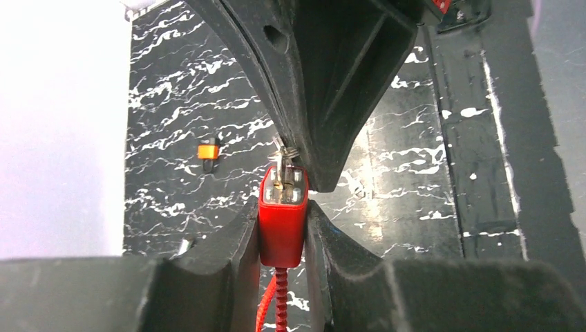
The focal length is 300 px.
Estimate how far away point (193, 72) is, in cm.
67.8
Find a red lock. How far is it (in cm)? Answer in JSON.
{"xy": [285, 188], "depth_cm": 11.5}
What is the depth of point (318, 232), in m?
0.097
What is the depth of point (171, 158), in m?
0.671
